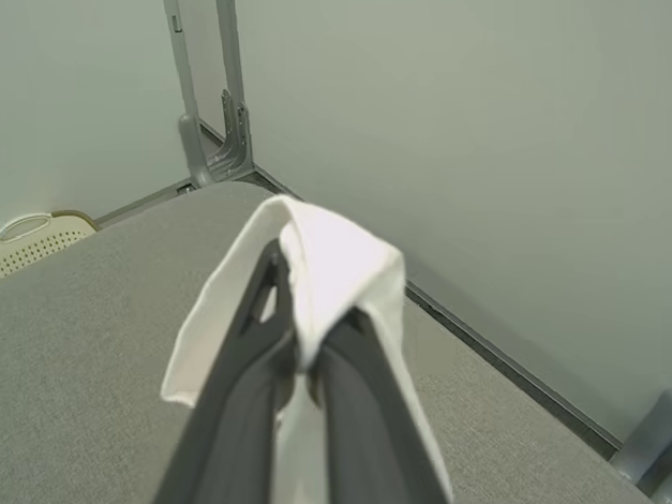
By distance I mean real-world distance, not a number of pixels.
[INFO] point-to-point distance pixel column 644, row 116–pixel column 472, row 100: 18.4 cm.
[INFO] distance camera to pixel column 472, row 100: 64.2 cm.
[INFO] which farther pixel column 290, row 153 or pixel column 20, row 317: Pixel column 290, row 153.
